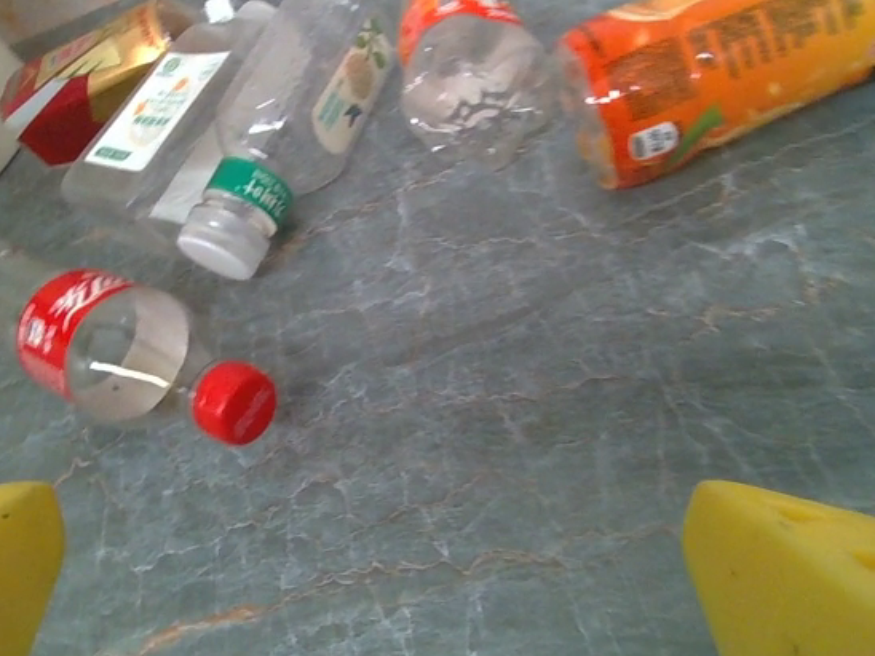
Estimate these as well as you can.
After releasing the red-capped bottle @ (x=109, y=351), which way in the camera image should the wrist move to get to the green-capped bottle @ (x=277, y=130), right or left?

right

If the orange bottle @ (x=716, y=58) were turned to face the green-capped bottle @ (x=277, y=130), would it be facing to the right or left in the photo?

left

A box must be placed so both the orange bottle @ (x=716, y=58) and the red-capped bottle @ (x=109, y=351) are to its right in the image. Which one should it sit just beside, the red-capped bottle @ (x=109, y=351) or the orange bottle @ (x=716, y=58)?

the red-capped bottle

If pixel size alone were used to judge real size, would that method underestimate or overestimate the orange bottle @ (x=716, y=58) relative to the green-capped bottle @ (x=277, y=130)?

overestimate

